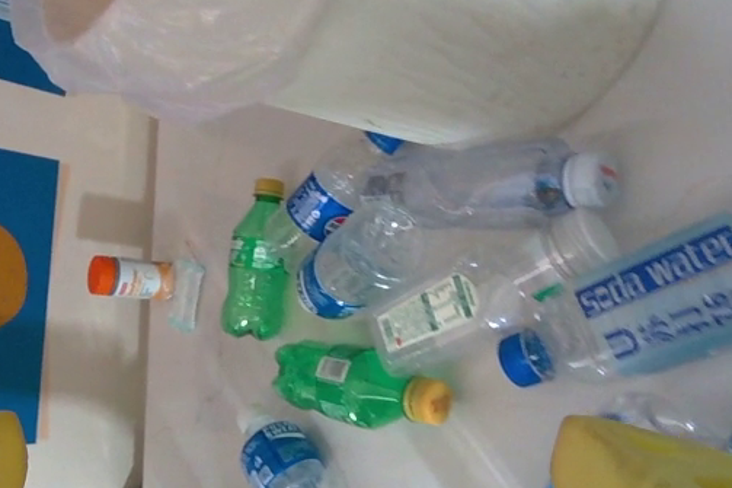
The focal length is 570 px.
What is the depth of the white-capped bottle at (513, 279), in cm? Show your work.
Physical span ≈ 16.1 cm
Endpoints: (383, 359), (604, 224)
Span in pixels = sqrt((604 - 383)^2 + (359 - 224)^2) = 259 px
Depth = focal length * physical span / span in pixels = 570 * 16.1 / 259 = 35.4 cm
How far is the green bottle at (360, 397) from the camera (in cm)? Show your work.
Physical span ≈ 5.6 cm
Endpoints: (357, 425), (367, 348)
Span in pixels = sqrt((367 - 357)^2 + (425 - 348)^2) = 78 px
Depth = focal length * physical span / span in pixels = 570 * 5.6 / 78 = 40.9 cm
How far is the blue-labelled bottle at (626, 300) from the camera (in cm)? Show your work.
Physical span ≈ 5.6 cm
Endpoints: (611, 262), (654, 371)
Span in pixels = sqrt((654 - 611)^2 + (371 - 262)^2) = 117 px
Depth = focal length * physical span / span in pixels = 570 * 5.6 / 117 = 27.3 cm
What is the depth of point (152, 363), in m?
0.817
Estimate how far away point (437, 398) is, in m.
0.384
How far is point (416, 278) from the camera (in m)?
0.391
